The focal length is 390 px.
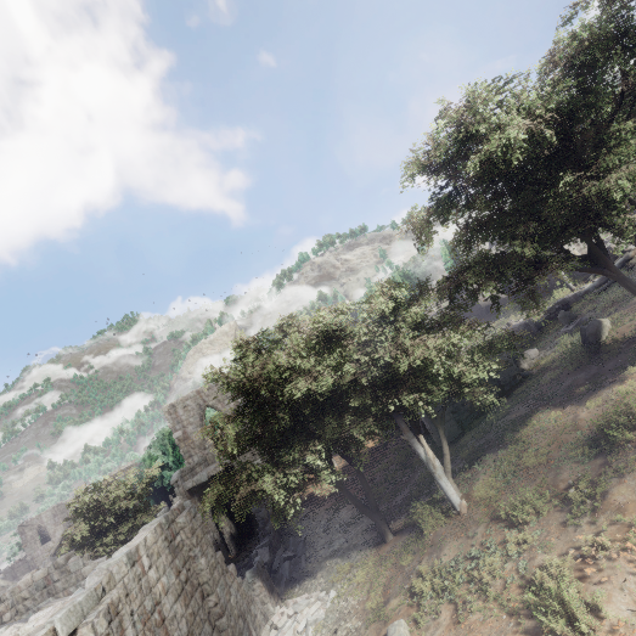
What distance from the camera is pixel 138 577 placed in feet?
33.3

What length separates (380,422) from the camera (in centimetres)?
1378

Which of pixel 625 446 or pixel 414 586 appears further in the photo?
pixel 414 586

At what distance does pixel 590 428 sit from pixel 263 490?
11.6 metres

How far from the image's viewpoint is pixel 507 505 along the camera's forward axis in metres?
12.7

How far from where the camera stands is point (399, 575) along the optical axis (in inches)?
534

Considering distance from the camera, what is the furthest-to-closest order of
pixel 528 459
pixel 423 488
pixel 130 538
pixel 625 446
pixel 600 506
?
pixel 130 538
pixel 423 488
pixel 528 459
pixel 625 446
pixel 600 506

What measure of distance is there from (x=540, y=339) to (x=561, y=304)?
3962mm

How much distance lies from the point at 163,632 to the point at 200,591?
8.43 feet

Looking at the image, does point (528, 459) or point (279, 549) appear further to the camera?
point (279, 549)

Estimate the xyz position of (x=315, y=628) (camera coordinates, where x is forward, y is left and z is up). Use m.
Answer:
(14.19, 0.11, -10.83)

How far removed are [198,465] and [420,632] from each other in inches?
748

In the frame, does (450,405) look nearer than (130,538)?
Yes

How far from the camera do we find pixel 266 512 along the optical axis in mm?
24160

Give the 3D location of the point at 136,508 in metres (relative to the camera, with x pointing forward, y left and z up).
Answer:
(28.12, 12.93, -13.54)

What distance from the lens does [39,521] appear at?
191ft

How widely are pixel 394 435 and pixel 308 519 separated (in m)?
8.47

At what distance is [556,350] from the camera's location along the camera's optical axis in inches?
867

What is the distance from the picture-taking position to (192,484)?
22741 millimetres

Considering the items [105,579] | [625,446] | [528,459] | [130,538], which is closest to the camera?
[105,579]

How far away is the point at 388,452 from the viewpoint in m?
27.0

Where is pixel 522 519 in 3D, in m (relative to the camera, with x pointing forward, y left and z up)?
(11.48, -5.79, -5.71)

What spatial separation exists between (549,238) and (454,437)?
466 inches
